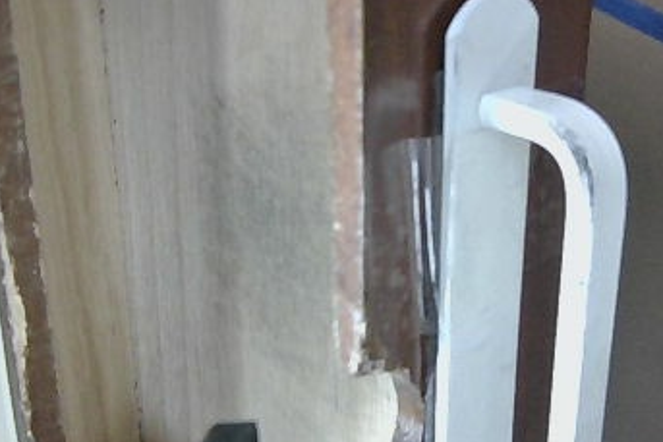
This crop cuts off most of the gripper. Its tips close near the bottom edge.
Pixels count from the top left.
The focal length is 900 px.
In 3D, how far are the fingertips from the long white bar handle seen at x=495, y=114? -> Approximately 64 millimetres
